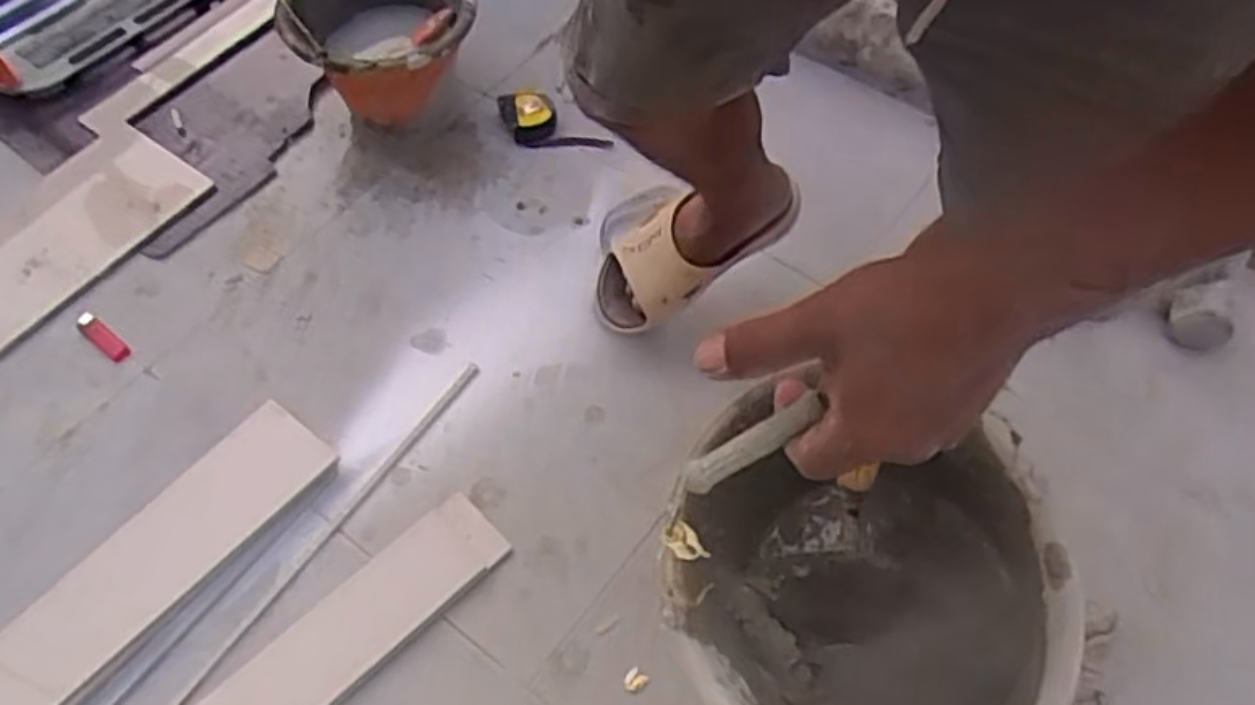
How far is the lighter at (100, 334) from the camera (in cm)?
115.4
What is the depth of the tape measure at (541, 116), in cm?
133.4
